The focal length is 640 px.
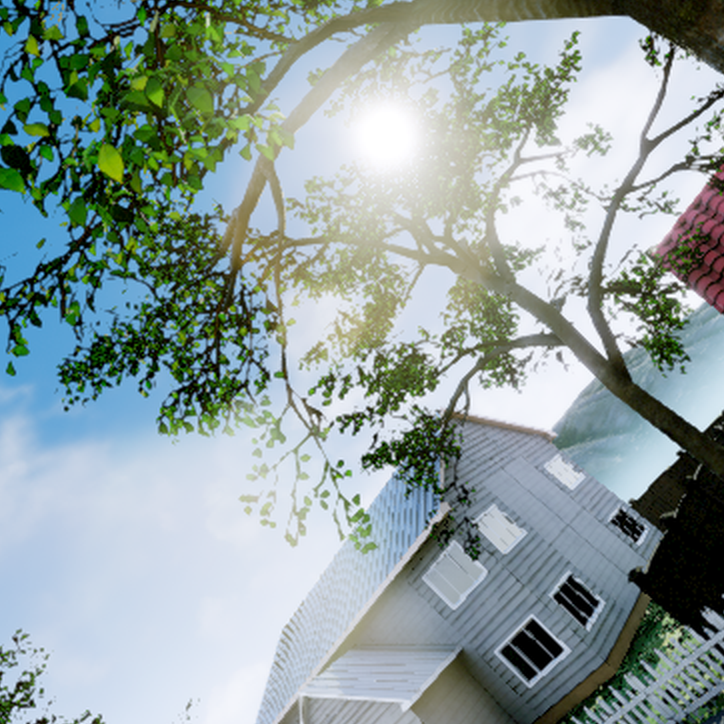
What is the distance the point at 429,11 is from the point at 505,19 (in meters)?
1.14

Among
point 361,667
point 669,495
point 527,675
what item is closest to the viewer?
point 527,675

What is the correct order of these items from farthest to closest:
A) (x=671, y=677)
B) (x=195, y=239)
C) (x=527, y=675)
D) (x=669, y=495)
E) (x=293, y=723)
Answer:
(x=669, y=495) → (x=293, y=723) → (x=527, y=675) → (x=195, y=239) → (x=671, y=677)

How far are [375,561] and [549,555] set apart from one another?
237 inches

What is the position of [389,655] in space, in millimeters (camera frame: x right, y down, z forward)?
(788, 9857, 21410)

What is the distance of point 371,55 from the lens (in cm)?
1040

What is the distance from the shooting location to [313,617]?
2772cm

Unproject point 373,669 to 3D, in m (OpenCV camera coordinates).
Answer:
(0.25, 10.00, 20.66)

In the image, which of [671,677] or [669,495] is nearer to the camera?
[671,677]

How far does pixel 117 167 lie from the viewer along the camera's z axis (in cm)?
358

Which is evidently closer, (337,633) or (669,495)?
(337,633)

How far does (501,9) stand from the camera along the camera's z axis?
28.9 ft

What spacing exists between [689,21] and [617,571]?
1912 centimetres

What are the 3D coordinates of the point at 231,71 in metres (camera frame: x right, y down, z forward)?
(-1.09, -2.34, 5.15)

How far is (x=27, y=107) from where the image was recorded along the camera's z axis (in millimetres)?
3756

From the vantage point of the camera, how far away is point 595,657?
18445 millimetres

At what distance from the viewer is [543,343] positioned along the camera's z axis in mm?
15496

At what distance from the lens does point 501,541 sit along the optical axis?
20.7 m

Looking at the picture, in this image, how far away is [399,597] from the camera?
21.8m

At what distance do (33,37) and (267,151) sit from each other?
78.7 inches

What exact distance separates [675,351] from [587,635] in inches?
333

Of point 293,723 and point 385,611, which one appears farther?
point 293,723

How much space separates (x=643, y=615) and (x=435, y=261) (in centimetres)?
1342
